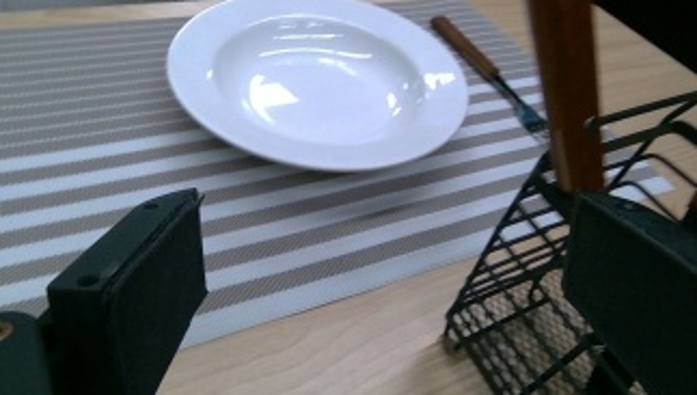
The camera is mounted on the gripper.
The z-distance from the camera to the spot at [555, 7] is 10.8 cm.
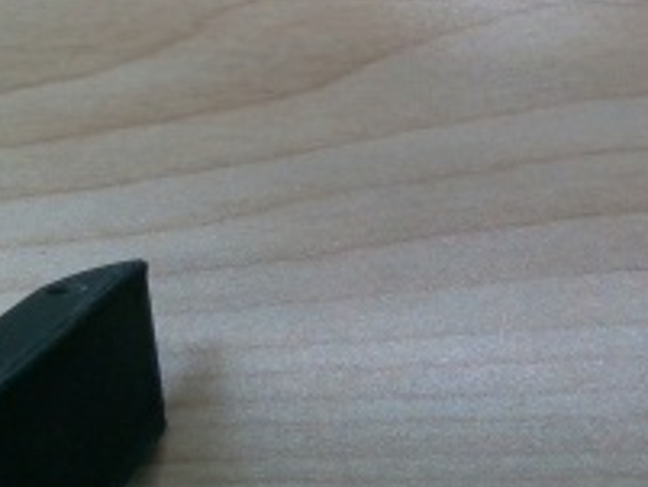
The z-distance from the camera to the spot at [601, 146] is 12.6 cm.
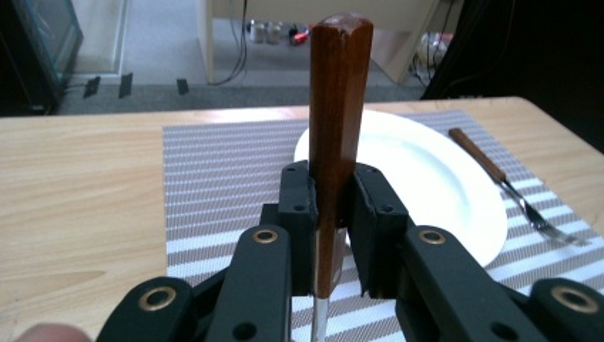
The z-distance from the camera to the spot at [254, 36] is 209.4 cm.
